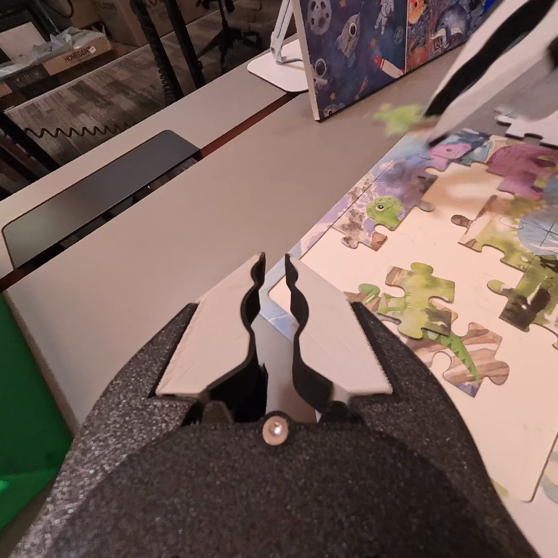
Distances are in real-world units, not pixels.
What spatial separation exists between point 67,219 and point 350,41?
399mm

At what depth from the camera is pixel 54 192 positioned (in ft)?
1.050

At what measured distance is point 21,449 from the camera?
0.422 ft

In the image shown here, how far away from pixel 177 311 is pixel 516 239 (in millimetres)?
285

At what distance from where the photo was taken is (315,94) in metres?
0.284

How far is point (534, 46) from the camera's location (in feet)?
0.421

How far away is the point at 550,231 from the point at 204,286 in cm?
28.7

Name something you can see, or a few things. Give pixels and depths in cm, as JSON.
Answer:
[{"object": "dark flat plate", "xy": [90, 196], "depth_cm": 30.3}, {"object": "green lizard group", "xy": [423, 308], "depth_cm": 17.2}, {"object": "puzzle board", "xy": [332, 265], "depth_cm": 20.2}]

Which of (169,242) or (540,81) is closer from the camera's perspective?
(540,81)

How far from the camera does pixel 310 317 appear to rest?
0.088m

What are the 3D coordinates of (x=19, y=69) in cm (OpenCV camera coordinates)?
(-258.6, -208.3, 233.2)

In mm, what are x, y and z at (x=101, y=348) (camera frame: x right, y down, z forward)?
(-149, 59, 196)

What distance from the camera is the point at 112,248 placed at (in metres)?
0.252

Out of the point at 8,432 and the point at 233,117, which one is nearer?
the point at 8,432

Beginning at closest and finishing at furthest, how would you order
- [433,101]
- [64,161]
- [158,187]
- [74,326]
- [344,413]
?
[344,413] < [433,101] < [74,326] < [158,187] < [64,161]

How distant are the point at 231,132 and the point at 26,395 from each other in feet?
1.150

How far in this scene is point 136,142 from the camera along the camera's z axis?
35.3 cm

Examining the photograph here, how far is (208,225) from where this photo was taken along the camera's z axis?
0.811 ft
